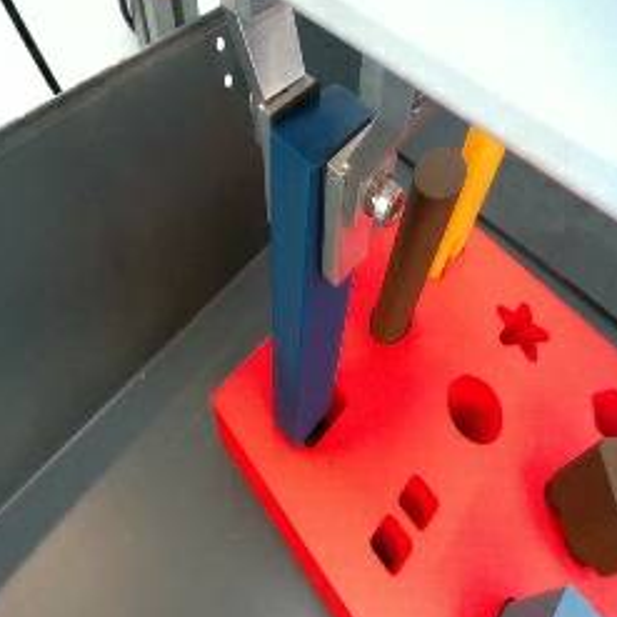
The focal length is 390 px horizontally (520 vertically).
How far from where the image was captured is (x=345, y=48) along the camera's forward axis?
360 millimetres

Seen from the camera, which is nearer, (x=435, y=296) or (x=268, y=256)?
(x=435, y=296)

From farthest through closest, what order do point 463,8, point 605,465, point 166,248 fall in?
1. point 166,248
2. point 605,465
3. point 463,8

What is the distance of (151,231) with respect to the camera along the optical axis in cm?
26.9

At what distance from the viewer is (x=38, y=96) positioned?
0.843 ft

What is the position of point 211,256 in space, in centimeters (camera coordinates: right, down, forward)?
(-8.0, -3.2, 31.7)

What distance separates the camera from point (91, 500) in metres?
0.254

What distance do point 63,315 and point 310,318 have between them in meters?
0.176

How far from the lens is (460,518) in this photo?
22.1 cm

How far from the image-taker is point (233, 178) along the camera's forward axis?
310mm

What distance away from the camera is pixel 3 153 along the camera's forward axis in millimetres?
194

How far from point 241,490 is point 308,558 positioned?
2.67 inches

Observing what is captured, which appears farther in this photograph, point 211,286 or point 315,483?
point 211,286

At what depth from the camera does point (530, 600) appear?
184 millimetres

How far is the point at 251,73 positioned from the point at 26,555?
262 millimetres

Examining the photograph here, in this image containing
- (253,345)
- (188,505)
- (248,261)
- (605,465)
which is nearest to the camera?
(605,465)

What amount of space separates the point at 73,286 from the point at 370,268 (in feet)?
0.668

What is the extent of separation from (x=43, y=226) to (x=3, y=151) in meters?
0.035

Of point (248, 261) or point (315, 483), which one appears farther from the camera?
point (248, 261)

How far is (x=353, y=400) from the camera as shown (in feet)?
0.814

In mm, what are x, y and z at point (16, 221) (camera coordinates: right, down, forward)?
(-159, -36, 206)

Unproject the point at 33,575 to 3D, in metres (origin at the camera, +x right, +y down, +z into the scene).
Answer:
(-0.169, 0.124, 0.233)

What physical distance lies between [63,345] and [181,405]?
0.277 feet
